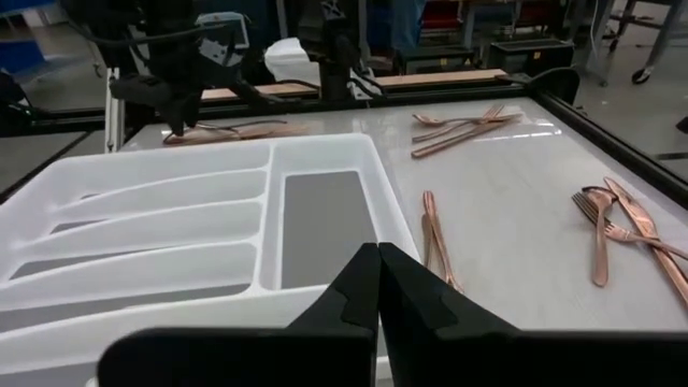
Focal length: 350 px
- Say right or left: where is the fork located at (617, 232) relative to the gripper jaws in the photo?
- right
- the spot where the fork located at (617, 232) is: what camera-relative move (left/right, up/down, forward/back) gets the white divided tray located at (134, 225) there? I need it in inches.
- right by 18.9 inches; down by 0.3 inches; back by 0.1 inches
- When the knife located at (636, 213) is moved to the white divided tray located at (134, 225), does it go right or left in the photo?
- left
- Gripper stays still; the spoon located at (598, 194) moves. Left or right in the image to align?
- left
